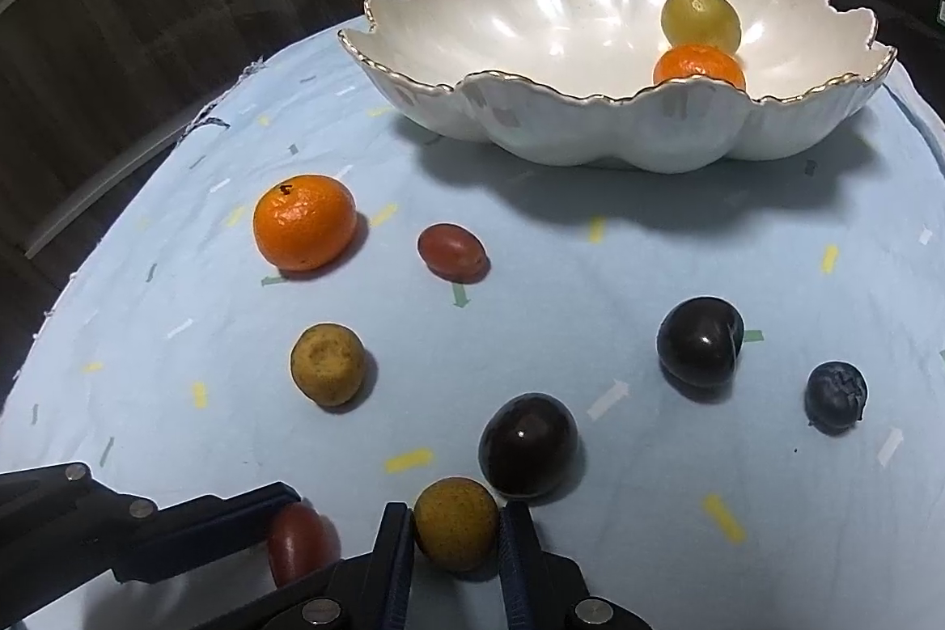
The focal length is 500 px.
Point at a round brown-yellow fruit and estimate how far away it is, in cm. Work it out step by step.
Position in the image: (458, 517)
Edge pixels: (456, 477), (456, 572)
Span in the image = 572 - 477 = 95 px
Real span ≈ 2.3 cm
Distance from the camera = focal length × real span / span in the image = 500 × 2.3 / 95 = 12.1 cm
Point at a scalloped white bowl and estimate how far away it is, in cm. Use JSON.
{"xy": [530, 53], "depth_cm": 26.7}
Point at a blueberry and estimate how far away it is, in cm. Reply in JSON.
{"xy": [836, 385], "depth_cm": 11.3}
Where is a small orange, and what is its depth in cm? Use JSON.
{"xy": [306, 221], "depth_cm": 18.7}
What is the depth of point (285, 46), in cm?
54.4
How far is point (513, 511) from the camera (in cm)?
11.4
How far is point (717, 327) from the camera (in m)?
0.125
